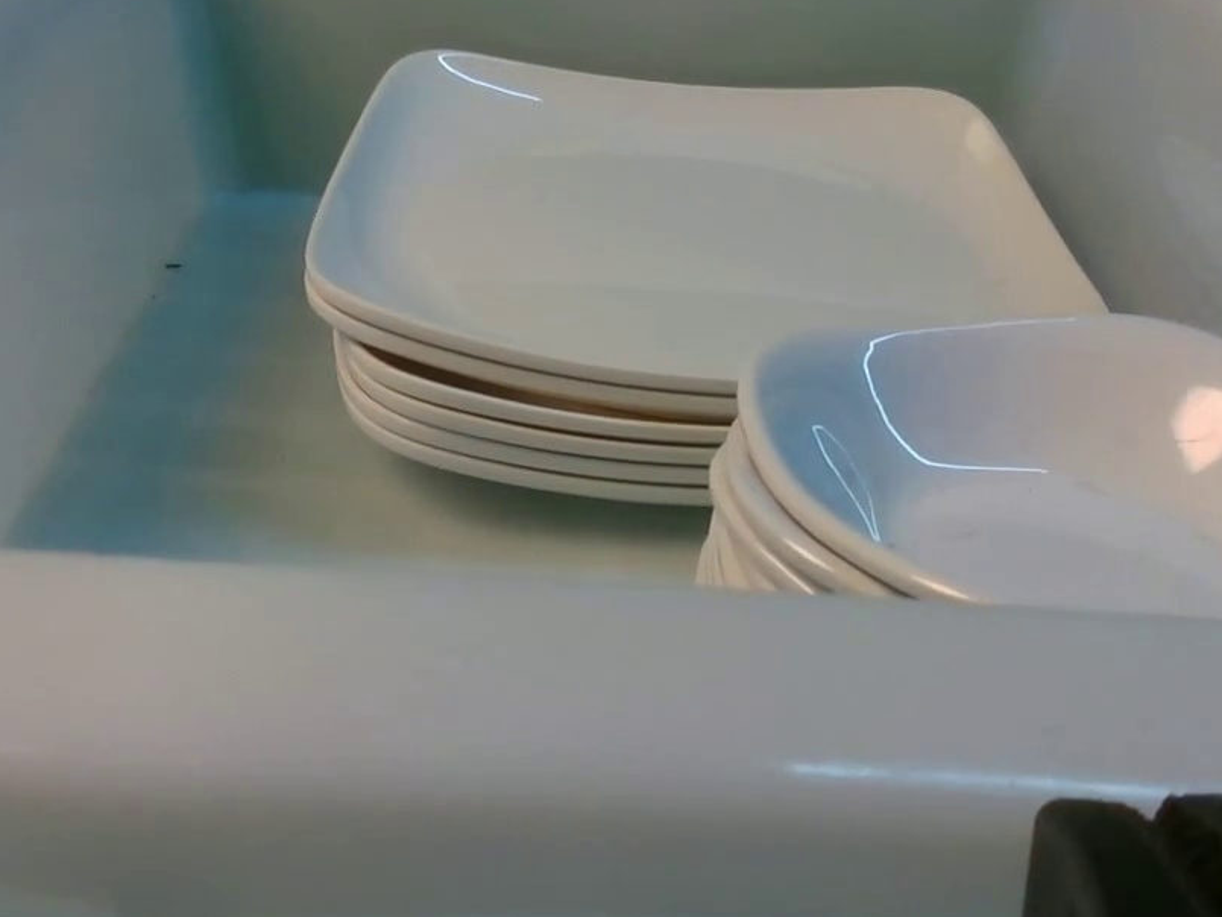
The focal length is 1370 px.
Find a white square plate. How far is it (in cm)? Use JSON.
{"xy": [586, 226], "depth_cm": 45.8}
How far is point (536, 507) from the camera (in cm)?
41.1
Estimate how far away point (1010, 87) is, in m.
0.552
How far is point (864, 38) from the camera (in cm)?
54.7
